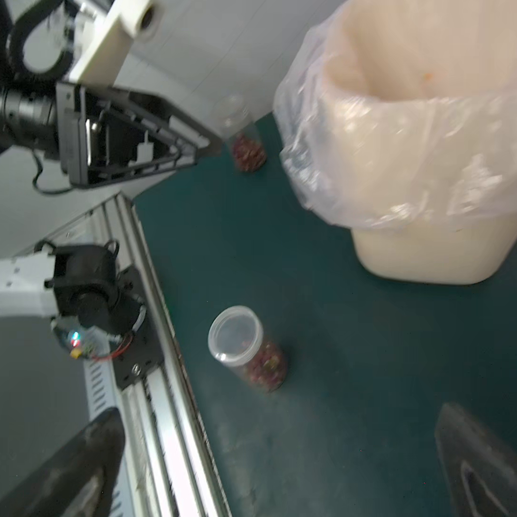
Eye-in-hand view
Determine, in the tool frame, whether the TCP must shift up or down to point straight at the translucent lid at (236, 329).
down
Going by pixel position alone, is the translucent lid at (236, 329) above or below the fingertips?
above
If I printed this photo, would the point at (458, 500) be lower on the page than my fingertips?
yes
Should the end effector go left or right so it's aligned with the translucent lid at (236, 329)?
left
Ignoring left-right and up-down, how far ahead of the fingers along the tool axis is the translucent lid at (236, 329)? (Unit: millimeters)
207
